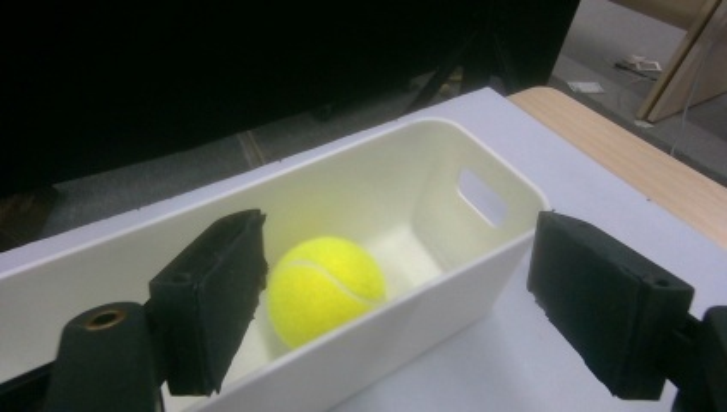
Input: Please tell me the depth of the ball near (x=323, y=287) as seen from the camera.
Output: 18.9 cm.
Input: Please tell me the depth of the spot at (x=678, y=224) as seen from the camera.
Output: 29.7 cm.
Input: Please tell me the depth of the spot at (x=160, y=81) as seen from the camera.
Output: 99.3 cm.
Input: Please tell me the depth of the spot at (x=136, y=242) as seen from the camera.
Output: 17.8 cm.
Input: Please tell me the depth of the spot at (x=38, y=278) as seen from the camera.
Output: 16.5 cm.
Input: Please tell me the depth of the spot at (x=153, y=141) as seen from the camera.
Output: 112.0 cm.
